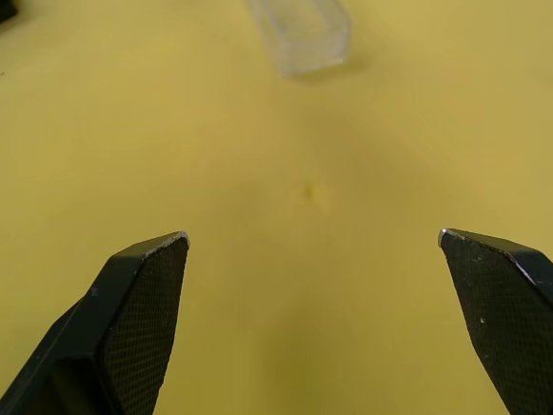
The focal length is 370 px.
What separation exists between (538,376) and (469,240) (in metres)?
0.03

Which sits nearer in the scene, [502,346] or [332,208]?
[502,346]

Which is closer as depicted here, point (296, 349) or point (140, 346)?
point (140, 346)

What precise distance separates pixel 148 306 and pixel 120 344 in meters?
0.01

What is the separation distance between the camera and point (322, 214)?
0.15 m

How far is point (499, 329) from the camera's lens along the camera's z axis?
76mm

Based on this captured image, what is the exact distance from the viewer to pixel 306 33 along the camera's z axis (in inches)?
7.55

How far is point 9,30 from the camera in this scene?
19.6 centimetres

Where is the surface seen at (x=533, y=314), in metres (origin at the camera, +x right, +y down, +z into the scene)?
(0.046, 0.019, 0.065)

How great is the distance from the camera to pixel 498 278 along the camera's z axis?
76 mm

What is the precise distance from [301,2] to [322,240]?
139mm

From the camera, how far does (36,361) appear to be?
0.06m

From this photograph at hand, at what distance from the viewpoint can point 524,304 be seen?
0.07m

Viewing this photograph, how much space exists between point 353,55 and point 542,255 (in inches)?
5.68

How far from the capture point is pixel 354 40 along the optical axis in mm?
192

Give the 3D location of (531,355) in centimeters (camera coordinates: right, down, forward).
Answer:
(4.6, 2.7, 6.6)

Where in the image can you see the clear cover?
[299,22]

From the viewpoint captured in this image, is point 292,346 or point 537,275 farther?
point 292,346
